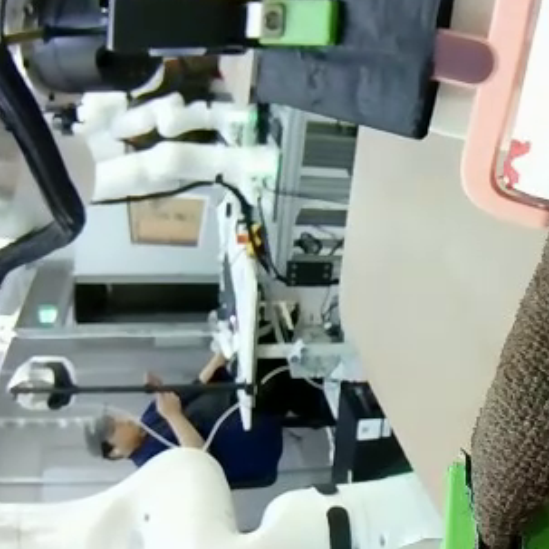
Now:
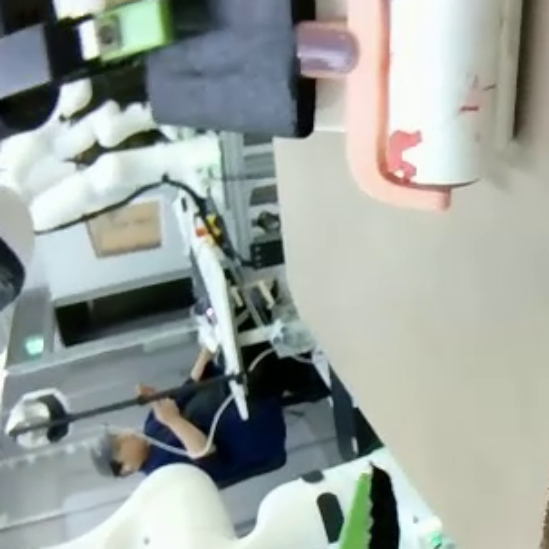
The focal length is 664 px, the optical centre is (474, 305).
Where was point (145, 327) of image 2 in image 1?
[160, 322]
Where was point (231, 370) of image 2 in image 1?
[242, 379]
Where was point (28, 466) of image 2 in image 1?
[16, 429]
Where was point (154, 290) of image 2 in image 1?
[177, 289]
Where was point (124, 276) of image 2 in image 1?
[151, 267]
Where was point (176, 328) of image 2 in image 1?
[191, 330]
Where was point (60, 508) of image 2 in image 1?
[39, 476]
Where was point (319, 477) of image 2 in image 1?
[332, 490]
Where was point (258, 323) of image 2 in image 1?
[278, 339]
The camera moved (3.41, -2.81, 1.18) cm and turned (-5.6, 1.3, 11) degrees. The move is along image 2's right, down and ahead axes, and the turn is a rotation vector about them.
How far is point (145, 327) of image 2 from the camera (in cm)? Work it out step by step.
Same point in image 1: (160, 322)
Lens distortion: too large to triangulate
Depth by eye ≈ 503.3 cm
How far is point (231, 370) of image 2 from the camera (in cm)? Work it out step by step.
Same point in image 1: (242, 379)
Lens distortion: too large to triangulate
Depth by eye ≈ 217.8 cm
